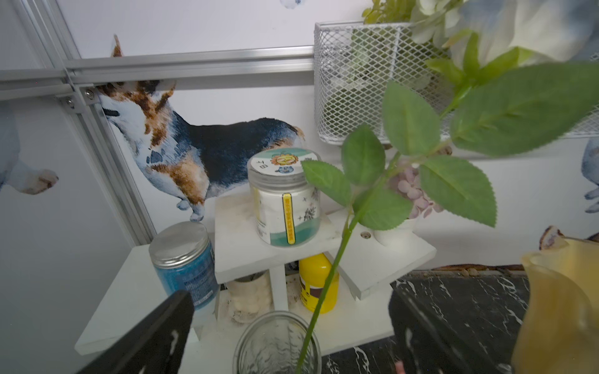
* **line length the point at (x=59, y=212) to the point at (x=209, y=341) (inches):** 11.9
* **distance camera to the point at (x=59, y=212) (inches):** 12.4
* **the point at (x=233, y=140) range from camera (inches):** 15.1
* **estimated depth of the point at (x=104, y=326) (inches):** 9.7
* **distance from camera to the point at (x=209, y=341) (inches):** 14.3
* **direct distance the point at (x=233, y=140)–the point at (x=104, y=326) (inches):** 11.5
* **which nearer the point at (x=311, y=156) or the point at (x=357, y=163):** point at (x=357, y=163)
